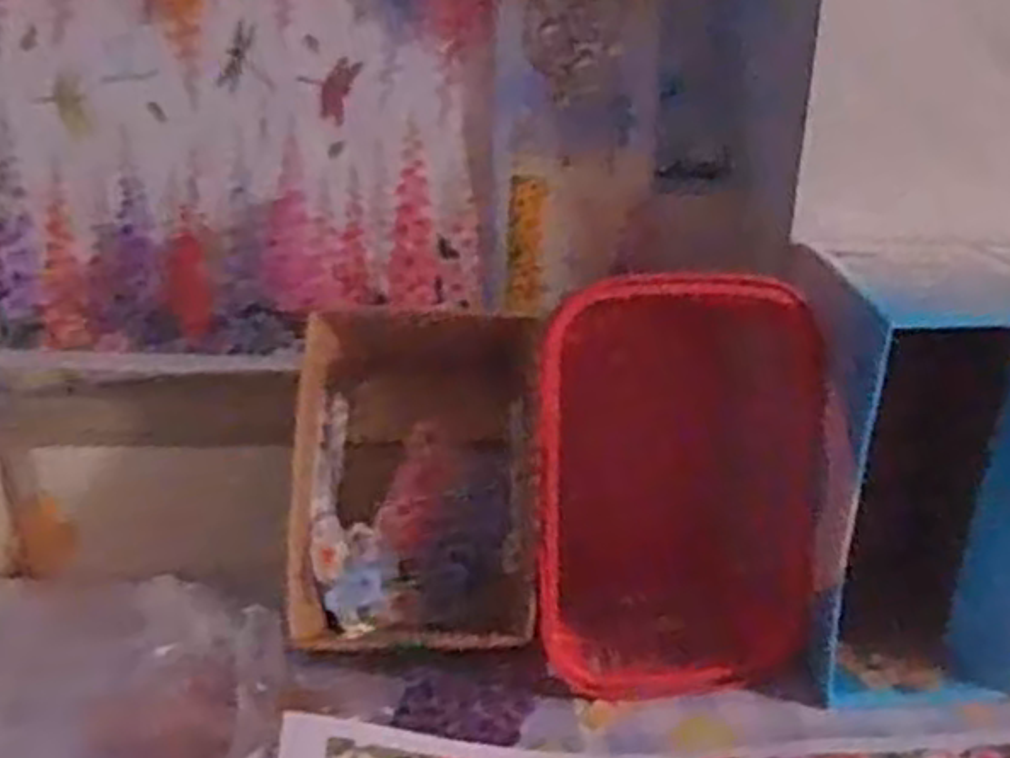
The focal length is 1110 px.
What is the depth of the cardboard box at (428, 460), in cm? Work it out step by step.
Edges: (411, 310), (411, 646)
Actual span: about 18.1 cm
Apparent span = 646 - 310 = 336 px
Distance from the camera = focal length * actual span / apparent span = 1110 * 18.1 / 336 = 59.8 cm
